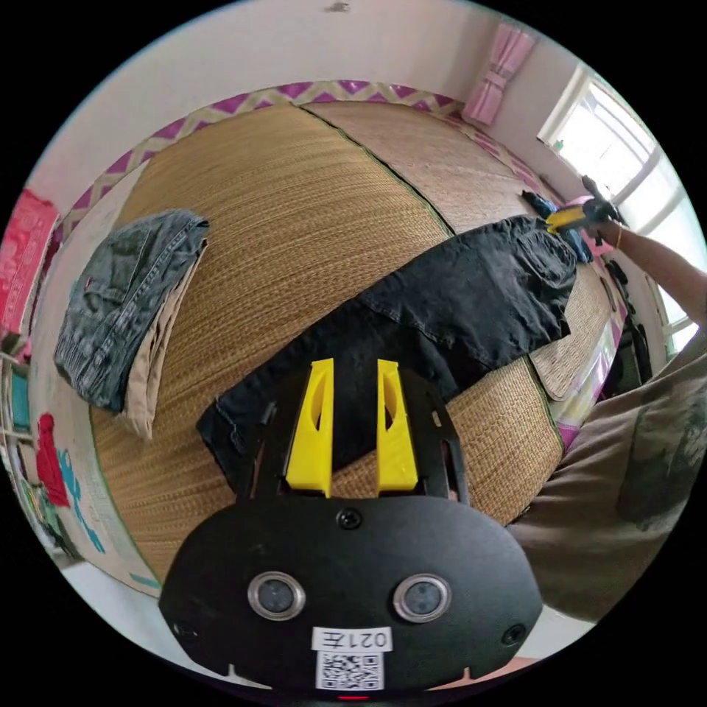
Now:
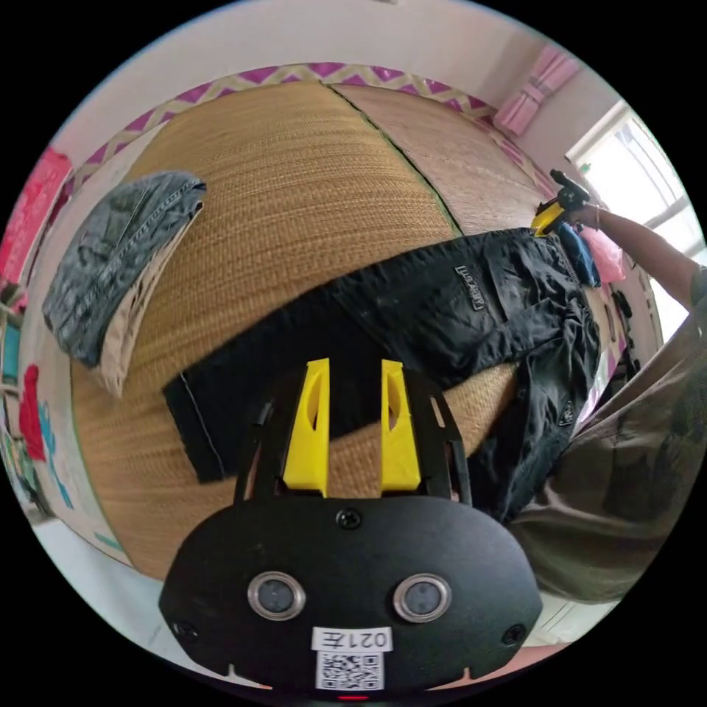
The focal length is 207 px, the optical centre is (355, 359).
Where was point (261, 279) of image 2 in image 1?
[281, 309]
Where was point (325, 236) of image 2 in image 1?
[335, 260]
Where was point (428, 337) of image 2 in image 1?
[446, 341]
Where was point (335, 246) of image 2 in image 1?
[346, 268]
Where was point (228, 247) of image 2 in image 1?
[243, 281]
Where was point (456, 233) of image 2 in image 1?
[452, 237]
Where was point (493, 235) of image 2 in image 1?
[484, 230]
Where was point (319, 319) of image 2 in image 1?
[344, 340]
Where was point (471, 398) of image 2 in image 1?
[493, 391]
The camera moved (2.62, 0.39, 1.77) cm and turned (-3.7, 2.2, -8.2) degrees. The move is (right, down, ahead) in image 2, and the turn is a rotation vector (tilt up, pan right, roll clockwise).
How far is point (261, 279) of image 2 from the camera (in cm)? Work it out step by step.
In image 1: (281, 309)
Lens distortion: too large to triangulate
Depth ≈ 26.4 cm
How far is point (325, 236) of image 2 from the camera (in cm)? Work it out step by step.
In image 1: (335, 260)
Lens distortion: too large to triangulate
Depth ≈ 28.9 cm
